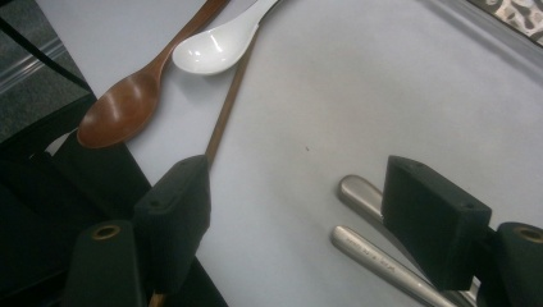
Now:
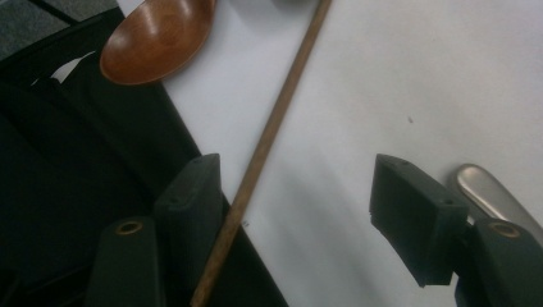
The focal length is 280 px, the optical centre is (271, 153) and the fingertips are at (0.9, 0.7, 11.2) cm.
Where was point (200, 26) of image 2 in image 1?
[150, 101]
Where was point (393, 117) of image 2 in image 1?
[295, 148]
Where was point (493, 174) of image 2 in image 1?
[370, 180]
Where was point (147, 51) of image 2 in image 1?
[113, 122]
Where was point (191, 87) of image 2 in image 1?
[146, 145]
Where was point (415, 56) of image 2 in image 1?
[306, 103]
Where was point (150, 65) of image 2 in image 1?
[115, 132]
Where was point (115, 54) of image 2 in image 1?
[89, 127]
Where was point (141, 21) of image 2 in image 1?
[107, 102]
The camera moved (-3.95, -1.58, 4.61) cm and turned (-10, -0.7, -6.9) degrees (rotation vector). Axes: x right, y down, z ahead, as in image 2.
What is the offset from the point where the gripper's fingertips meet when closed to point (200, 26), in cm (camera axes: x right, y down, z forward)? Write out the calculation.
Match in image 1: (150, 101)
Lens distortion: small
With the camera's turn undone = (150, 101) rotated by (10, 0.7, 6.9) degrees = (158, 34)
Shift in x = 158 − 200 = -42 px
Pixels from centre = 158 − 271 = -113 px
Depth = (focal length × move right − pixels from centre × move ahead) / shift = (280 × (-3.95) − (-113) × 4.61) / (-42) = (-1106 − (-520.93)) / (-42) = -585.07 / (-42) = 13.9 cm
Right of the camera ≈ -3.6 cm
Down from the camera ≈ -6.5 cm
Offset = (right, down, depth) − fingertips = (-3.6, -6.5, 13.9) − (0.9, 0.7, 11.2) = (-4.5, -7.2, 2.7) cm
Between the fingers? no
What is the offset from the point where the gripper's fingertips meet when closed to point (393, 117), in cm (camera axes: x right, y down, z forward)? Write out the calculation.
Match in image 1: (295, 148)
Lens distortion: small
With the camera's turn undone = (295, 148) rotated by (10, 0.7, 6.9) degrees = (302, 102)
Shift in x = 302 − 393 = -91 px
Pixels from centre = 302 − 271 = 31 px
Depth = (focal length × move right − pixels from centre × move ahead) / shift = (280 × (-3.95) − 31 × 4.61) / (-91) = (-1106 − 142.91) / (-91) = -1248.91 / (-91) = 13.7 cm
Right of the camera = (x − centre x) × depth / focal length = (393 − 271) × 13.7 / 280 = 6.0 cm
Down from the camera = (y − centre y) × depth / focal length = (117 − 153) × 13.7 / 280 = -1.8 cm
Offset = (right, down, depth) − fingertips = (6.0, -1.8, 13.7) − (0.9, 0.7, 11.2) = (5.1, -2.5, 2.5) cm
Between the fingers? no
